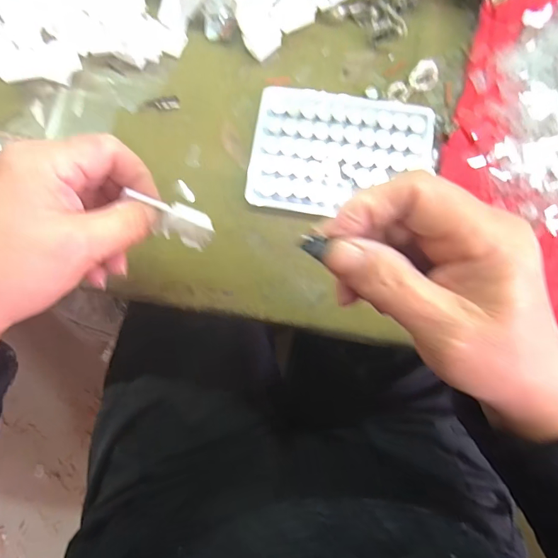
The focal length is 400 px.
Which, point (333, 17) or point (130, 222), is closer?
point (130, 222)

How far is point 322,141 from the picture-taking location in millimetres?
298

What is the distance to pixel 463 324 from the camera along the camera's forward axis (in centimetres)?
15.0

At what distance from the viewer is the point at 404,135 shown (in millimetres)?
302

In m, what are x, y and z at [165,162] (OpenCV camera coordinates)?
(-0.086, -0.088, 0.295)

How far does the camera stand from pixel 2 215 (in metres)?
0.161

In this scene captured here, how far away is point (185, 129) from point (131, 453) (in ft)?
0.957

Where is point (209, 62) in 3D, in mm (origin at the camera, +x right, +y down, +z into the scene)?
(-56, -173, 314)

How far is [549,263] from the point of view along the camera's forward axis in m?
0.294

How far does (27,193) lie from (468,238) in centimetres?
17.8

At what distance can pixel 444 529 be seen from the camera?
0.624 feet

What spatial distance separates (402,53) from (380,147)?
8.9cm

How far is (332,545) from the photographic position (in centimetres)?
17.7

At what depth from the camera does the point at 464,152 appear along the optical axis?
302mm

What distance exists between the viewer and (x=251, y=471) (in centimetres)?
34.7

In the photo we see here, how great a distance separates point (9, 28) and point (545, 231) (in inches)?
16.64

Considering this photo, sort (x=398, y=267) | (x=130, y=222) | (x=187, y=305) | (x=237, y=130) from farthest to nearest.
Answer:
(x=237, y=130)
(x=187, y=305)
(x=130, y=222)
(x=398, y=267)

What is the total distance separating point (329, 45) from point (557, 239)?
0.226 m

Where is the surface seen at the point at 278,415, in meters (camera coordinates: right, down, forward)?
(-0.002, 0.135, 0.389)

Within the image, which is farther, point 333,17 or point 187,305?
point 333,17

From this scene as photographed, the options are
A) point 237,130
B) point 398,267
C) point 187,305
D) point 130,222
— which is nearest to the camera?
point 398,267

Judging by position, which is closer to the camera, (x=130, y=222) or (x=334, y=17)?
(x=130, y=222)

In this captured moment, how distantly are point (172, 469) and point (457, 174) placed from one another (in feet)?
1.124
